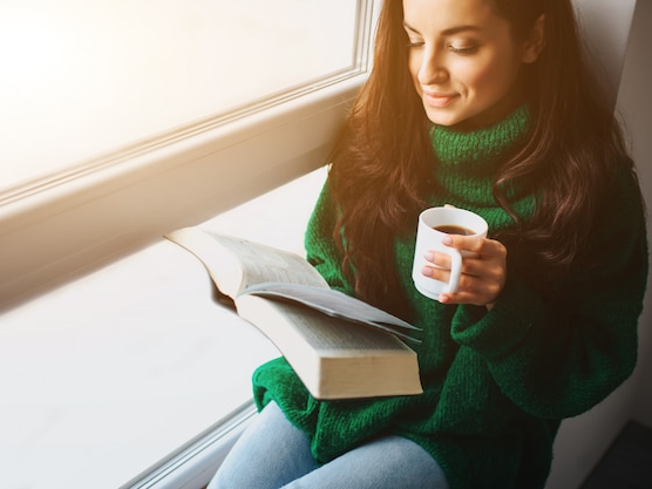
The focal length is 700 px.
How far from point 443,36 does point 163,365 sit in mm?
814

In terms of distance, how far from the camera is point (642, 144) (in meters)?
1.17

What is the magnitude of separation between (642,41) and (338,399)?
70 centimetres

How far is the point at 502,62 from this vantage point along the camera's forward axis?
35.7 inches

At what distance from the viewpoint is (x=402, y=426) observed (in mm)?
1004

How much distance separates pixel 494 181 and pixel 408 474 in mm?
422

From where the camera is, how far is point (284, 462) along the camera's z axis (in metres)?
1.04

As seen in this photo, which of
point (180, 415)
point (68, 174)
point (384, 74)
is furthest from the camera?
point (180, 415)

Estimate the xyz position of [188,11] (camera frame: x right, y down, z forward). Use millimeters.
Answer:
(-193, -326, 970)

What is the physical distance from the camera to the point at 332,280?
1124mm

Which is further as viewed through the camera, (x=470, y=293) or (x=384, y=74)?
(x=384, y=74)

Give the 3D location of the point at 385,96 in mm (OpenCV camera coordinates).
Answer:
(88, -219, 1032)

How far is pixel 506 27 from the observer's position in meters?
0.88

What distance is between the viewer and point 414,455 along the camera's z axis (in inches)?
38.4

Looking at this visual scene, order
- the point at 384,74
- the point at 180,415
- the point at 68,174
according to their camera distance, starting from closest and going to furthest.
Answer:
the point at 68,174 → the point at 384,74 → the point at 180,415

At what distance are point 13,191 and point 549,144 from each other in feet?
2.23

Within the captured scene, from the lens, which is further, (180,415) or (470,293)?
(180,415)

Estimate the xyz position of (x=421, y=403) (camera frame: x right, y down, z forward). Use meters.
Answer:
(0.14, 0.23, 1.01)

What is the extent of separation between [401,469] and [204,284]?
58 centimetres

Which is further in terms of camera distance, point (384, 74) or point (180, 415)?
point (180, 415)

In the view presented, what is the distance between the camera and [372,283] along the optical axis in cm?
109

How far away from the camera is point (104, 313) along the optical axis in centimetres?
122

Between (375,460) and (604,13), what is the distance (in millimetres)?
704
